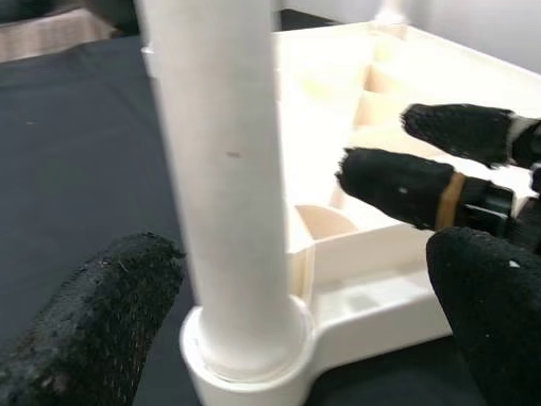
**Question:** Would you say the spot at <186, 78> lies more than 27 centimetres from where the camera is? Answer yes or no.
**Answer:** No.

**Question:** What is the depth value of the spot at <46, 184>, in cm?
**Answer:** I'd estimate 34.5 centimetres.

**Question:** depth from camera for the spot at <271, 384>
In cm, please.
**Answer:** I'd estimate 16.9 centimetres.

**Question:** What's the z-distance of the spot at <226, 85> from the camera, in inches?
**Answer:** Depth: 4.6 inches.

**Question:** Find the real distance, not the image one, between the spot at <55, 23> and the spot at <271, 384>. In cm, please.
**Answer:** Looks like 102.9 centimetres.

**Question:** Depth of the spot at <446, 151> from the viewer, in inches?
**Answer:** Approximately 8.8 inches.

